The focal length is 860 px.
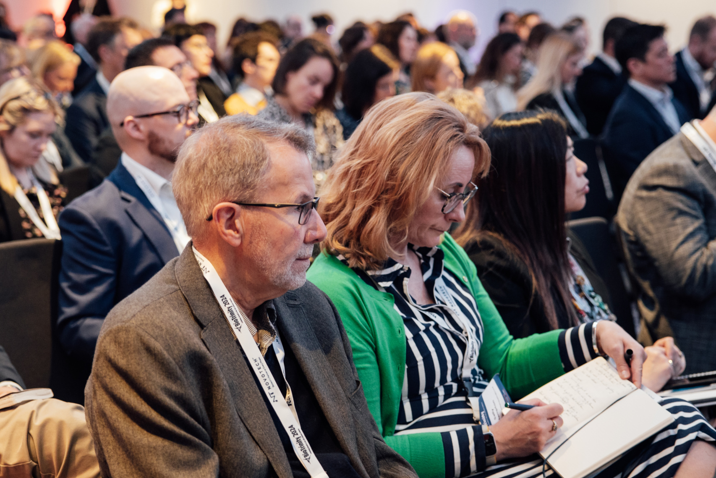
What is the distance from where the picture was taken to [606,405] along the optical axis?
1913 mm

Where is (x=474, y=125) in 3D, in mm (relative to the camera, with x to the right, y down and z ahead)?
(294, -285, 2168)

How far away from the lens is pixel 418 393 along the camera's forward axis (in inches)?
76.5

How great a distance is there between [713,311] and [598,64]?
4.15 m

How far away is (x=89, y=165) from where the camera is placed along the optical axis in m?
4.09

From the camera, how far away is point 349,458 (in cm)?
158

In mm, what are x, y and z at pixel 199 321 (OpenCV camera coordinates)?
(-268, 140, 1452)

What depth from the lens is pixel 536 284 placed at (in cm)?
241

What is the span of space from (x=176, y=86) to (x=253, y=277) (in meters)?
1.67

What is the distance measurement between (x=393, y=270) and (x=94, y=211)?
105cm

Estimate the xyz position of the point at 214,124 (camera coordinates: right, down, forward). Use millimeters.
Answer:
(-261, -209, 1581)

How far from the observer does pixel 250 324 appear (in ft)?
5.22

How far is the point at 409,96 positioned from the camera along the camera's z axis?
2109mm

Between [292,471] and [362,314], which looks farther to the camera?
[362,314]

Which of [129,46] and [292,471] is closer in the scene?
[292,471]

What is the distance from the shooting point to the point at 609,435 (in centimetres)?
180

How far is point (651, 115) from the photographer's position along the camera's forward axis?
475cm

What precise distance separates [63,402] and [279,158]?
0.77 meters

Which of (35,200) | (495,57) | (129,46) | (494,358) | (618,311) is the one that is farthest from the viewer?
(495,57)

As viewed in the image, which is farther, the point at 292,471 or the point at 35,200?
the point at 35,200

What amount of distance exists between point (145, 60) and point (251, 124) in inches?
99.6

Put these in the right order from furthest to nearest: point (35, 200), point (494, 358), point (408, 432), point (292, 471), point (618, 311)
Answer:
point (35, 200), point (618, 311), point (494, 358), point (408, 432), point (292, 471)

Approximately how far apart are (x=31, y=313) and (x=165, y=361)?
1234 millimetres
